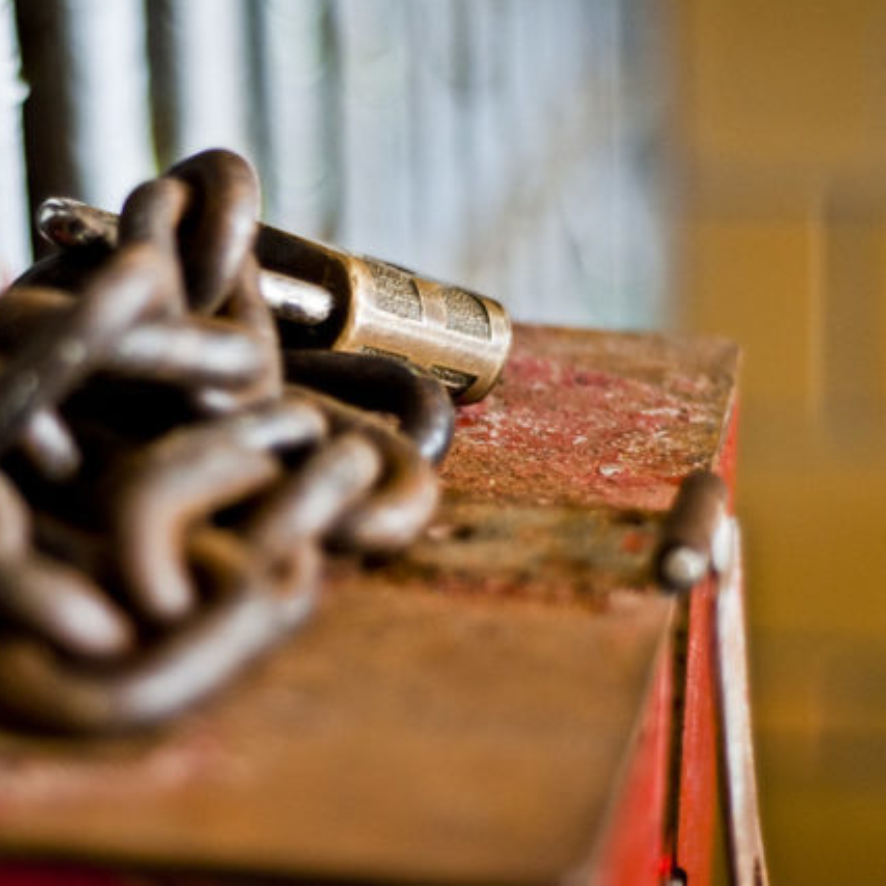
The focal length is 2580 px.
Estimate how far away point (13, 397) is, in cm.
40.9
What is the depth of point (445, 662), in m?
0.399
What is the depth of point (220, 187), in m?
0.457
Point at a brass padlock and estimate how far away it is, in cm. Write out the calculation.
Position in the image: (349, 301)
Endpoints: (42, 206), (507, 351)
Size in pixels = √((507 - 42)² + (351 - 206)²) = 487 px
Actual size ≈ 10.0 cm
Distance from the camera = focal length · actual size / size in pixels = 2580 · 10.0 / 487 = 53.0 cm
